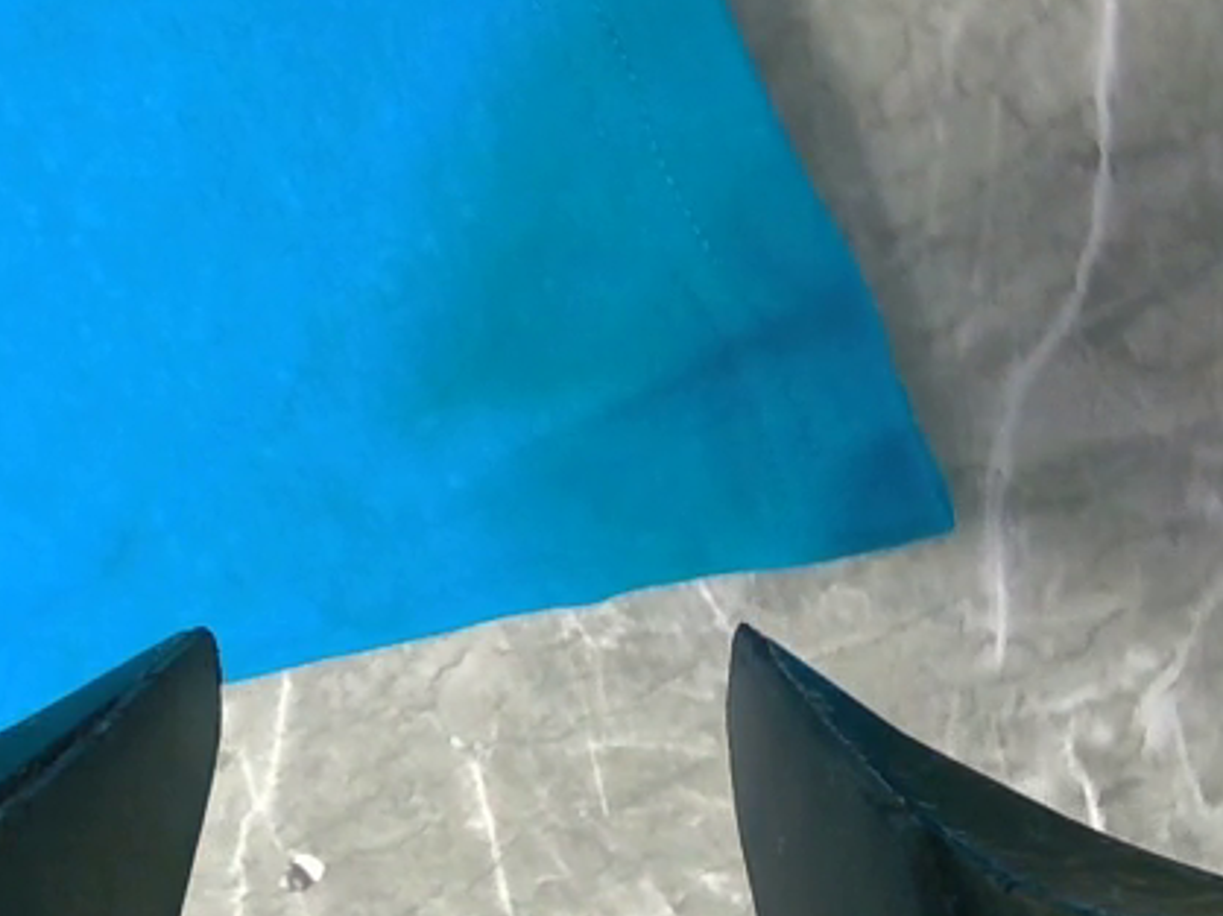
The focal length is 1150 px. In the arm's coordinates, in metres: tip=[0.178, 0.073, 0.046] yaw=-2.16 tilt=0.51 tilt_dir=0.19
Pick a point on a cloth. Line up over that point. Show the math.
Cloth: pixel (106, 235)
Spot straight below the gripper: (567, 524)
Error right in the image ~ -0.080 m
Error up in the image ~ 0.038 m
Image right, in the arm's axes = (cos(yaw), sin(yaw)) = (cos(-2.16), sin(-2.16)) = (-0.556, -0.831)
Image up, in the arm's axes = (-sin(yaw), cos(yaw)) = (0.831, -0.556)
Move = error right * image right + error up * image up = -0.080 * (-0.556, -0.831) + 0.038 * (0.831, -0.556) = (0.076, 0.045) m
New position = tip + move = (0.178, 0.073) + (0.076, 0.045) = (0.254, 0.118) m
Length of the move = sqrt(0.076**2 + 0.045**2) = 0.088 m
Lined up before the move (within 0.02 m)? 0.088 >= 0.02, so no
